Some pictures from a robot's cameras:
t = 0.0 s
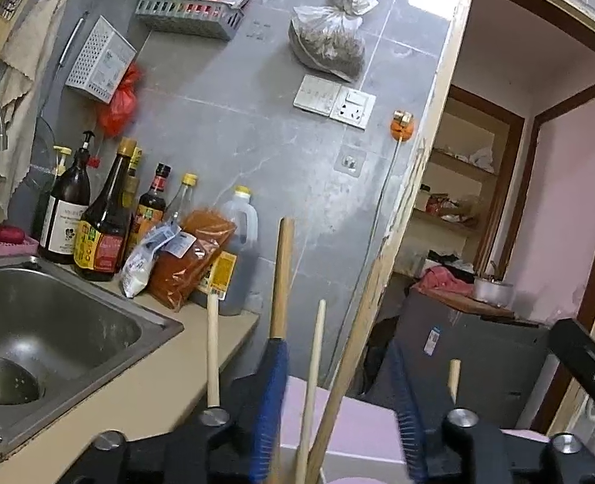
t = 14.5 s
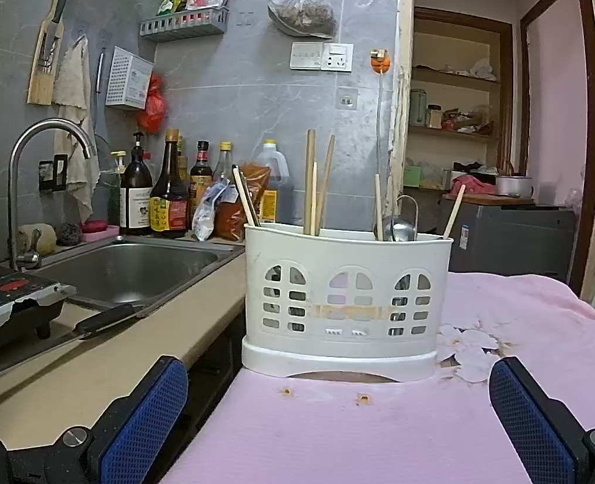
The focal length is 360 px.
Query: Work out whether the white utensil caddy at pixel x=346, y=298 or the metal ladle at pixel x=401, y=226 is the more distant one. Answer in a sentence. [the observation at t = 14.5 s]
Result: Between the white utensil caddy at pixel x=346, y=298 and the metal ladle at pixel x=401, y=226, the more distant from the lens is the metal ladle.
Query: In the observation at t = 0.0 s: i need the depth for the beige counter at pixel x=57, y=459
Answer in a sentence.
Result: The depth of the beige counter at pixel x=57, y=459 is 188 mm.
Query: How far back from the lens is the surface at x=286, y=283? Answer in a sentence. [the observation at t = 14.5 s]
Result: The distance from the camera to the surface at x=286, y=283 comes out to 297 mm.
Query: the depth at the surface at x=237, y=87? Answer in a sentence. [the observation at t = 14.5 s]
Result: The surface at x=237, y=87 sits 969 mm from the camera.
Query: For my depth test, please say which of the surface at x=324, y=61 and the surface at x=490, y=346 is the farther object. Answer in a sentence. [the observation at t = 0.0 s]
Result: Between the surface at x=324, y=61 and the surface at x=490, y=346, the greater distance from the camera belongs to the surface at x=490, y=346.
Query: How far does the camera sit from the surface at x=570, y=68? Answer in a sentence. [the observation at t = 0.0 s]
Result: From where the picture was taken, the surface at x=570, y=68 is about 1439 mm away.
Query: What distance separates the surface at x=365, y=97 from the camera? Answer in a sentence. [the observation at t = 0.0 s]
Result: The camera is separated from the surface at x=365, y=97 by 763 mm.
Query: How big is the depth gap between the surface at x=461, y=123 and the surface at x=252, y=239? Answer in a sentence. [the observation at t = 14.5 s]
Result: Along the depth axis, the surface at x=461, y=123 lies beyond the surface at x=252, y=239 by 1753 mm.
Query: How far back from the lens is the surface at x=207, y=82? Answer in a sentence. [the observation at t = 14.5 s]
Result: The camera is separated from the surface at x=207, y=82 by 983 mm.
